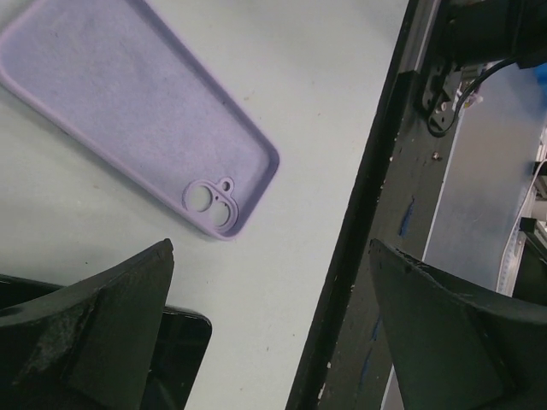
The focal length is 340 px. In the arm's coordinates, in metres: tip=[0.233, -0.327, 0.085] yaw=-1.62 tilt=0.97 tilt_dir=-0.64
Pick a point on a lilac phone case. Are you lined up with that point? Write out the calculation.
Lilac phone case: pixel (99, 64)
Where the gripper would land if lowered vertically: (199, 225)
Offset right in the image ≈ -0.051 m
Offset up in the image ≈ 0.087 m
Image right, in the arm's axes = (cos(yaw), sin(yaw)) = (cos(-1.62), sin(-1.62)) = (-0.049, -0.999)
Image up, in the arm's axes = (-sin(yaw), cos(yaw)) = (0.999, -0.049)
Move = offset right * image right + offset up * image up = -0.051 * (-0.049, -0.999) + 0.087 * (0.999, -0.049) = (0.089, 0.047) m
Target = tip + move = (0.233, -0.327) + (0.089, 0.047) = (0.322, -0.280) m
Distance to move = sqrt(0.089^2 + 0.047^2) = 0.101 m
Lined up (within 0.02 m)? 0.101 >= 0.02, so no
